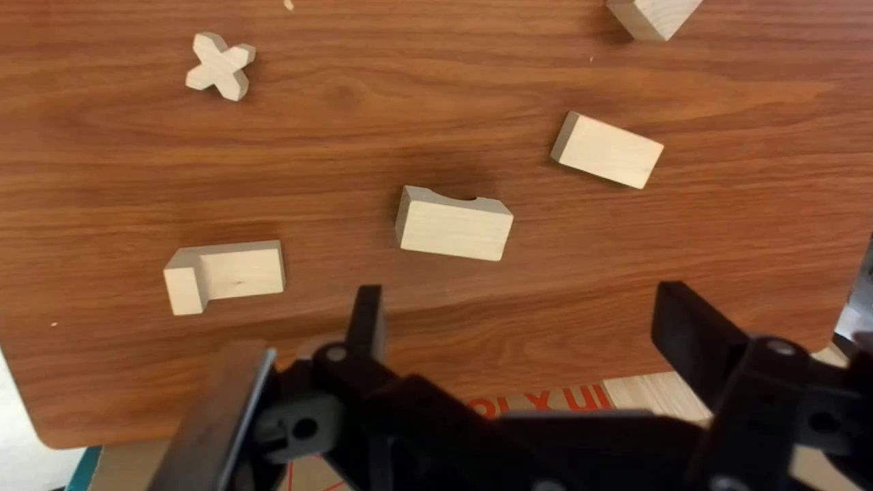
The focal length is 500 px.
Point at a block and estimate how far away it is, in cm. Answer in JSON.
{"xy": [598, 149], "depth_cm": 29.7}
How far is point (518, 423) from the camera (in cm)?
9.6
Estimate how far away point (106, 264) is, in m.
0.299
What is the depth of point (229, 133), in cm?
27.8
